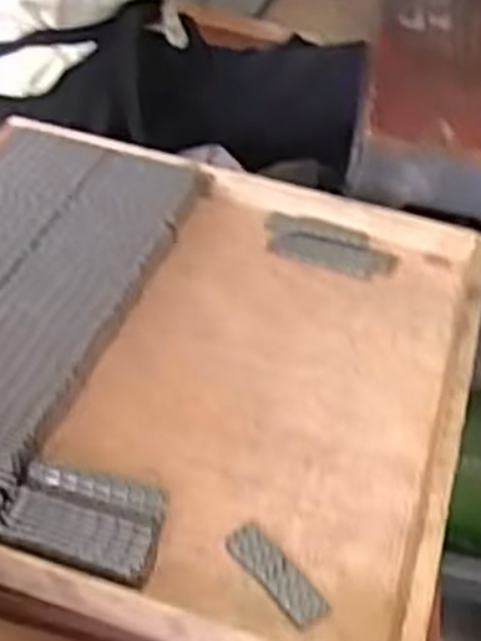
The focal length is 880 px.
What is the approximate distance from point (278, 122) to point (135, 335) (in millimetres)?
626

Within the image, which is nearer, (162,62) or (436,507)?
(436,507)

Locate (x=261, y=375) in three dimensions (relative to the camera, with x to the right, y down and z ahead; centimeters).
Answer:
(1.3, 3.7, 57.4)

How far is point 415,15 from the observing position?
3.099 ft

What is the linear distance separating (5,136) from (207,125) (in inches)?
17.33

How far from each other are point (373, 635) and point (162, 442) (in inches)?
6.49

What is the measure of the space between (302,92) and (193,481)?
2.568 ft

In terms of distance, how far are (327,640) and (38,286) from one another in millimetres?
298

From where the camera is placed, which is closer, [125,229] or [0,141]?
[125,229]

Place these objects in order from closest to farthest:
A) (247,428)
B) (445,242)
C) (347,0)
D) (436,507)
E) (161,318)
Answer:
(436,507) → (247,428) → (161,318) → (445,242) → (347,0)

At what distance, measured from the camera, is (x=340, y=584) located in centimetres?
45.7

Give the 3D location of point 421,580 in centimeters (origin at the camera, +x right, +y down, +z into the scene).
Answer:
(9.2, 13.2, 43.9)

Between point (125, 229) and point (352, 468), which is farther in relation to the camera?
point (125, 229)

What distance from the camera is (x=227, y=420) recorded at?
0.536 meters

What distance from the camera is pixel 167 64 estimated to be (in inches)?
43.52

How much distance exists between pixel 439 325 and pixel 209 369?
0.177 m

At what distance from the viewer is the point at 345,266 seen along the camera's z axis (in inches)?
26.69

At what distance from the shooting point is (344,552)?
18.65 inches

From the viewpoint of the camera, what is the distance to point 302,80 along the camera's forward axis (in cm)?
118.7

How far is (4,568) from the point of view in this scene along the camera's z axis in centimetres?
43.2

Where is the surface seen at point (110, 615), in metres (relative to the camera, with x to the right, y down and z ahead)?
(-0.065, 0.148, 0.424)

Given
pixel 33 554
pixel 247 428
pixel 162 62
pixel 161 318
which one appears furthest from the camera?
pixel 162 62

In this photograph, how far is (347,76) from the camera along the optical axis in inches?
46.20
